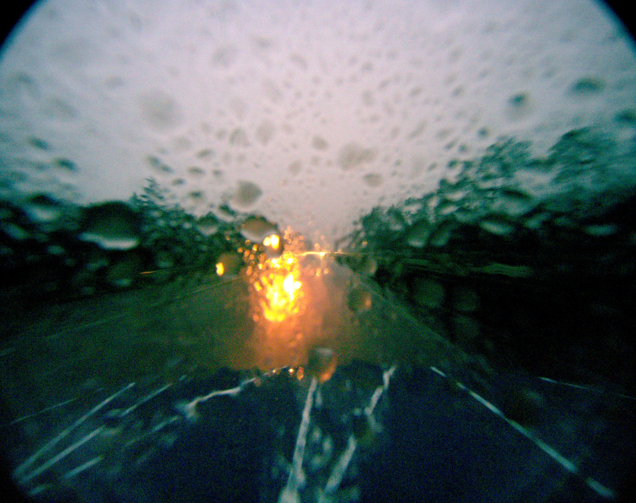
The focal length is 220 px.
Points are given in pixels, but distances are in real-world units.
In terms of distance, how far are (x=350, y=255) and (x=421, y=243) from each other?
40571 millimetres

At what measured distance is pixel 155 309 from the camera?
7.20 m

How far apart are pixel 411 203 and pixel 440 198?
2164cm

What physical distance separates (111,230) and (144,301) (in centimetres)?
1977

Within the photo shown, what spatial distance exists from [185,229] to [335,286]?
6496 centimetres

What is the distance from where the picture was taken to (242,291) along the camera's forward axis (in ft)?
32.7

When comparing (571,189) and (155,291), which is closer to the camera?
(155,291)

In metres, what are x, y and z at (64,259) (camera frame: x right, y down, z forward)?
(-22.64, 0.54, 19.87)

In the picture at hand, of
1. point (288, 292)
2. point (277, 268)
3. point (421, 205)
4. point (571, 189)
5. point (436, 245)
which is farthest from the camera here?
point (421, 205)

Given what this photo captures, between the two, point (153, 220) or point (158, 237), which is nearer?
point (158, 237)

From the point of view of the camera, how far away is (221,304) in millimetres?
7504

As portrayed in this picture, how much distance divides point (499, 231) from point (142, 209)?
90960 mm

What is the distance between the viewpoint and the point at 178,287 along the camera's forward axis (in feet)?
39.5

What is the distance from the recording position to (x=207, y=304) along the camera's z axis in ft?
24.5

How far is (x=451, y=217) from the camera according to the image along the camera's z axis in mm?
57490

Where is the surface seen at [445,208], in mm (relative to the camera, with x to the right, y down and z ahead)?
(32105, -11598, 56542)

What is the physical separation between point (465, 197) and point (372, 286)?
4134 cm

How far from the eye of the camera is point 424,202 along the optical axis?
6603 cm

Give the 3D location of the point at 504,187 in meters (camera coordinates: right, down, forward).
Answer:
(32.26, -11.63, 38.88)

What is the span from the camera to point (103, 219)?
20.7 meters

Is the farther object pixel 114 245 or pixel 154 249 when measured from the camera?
pixel 154 249

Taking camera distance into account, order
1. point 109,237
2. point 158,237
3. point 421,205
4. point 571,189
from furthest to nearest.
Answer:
point 421,205 → point 571,189 → point 158,237 → point 109,237

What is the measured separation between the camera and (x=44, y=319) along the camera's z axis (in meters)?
6.36
